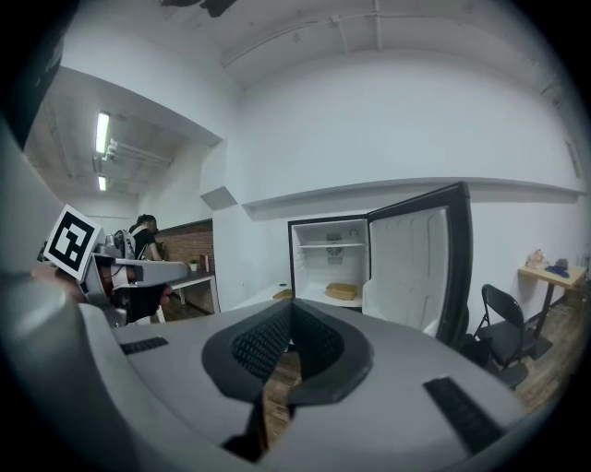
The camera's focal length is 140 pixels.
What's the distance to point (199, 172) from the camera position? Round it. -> It's roughly 162 centimeters from the lens.
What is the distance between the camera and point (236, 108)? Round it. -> It's about 123 centimeters away.
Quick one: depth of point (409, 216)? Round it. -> Estimated at 30 centimeters.
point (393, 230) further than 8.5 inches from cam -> Yes
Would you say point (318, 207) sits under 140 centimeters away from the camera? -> Yes
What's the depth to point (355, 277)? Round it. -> Depth: 80 centimeters.
